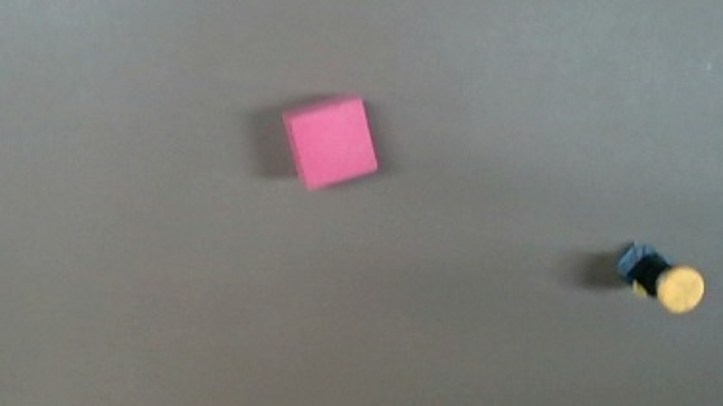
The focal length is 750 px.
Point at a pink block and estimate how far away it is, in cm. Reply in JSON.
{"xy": [331, 143], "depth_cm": 59.3}
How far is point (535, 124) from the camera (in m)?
0.66
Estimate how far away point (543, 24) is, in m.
0.64
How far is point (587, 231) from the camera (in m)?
0.68
